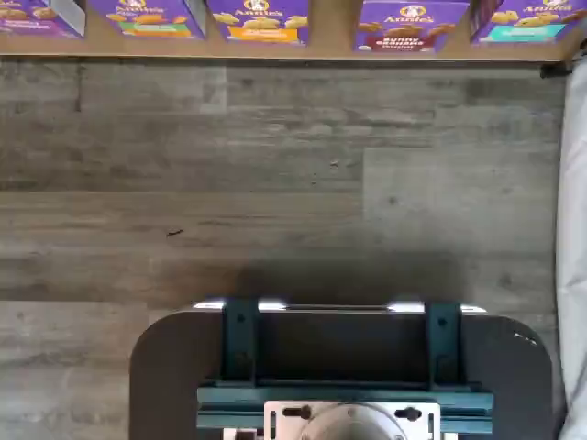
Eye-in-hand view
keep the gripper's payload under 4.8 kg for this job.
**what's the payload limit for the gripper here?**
the payload limit is 4.8 kg.

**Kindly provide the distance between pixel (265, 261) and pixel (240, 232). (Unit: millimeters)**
70 mm

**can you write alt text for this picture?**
a row of purple snack boxes along the top edge, with a wood-look floor and part of a gripper below.

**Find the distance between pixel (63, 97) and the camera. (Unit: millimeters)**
1011 mm

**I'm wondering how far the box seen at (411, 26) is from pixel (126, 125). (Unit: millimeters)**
530 mm

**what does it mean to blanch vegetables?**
boil briefly, then chill in ice water

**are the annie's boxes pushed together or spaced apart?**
spaced apart

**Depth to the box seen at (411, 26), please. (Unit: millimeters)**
800 mm

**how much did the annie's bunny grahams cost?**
i can't tell the cost, since no price shows in the photo.

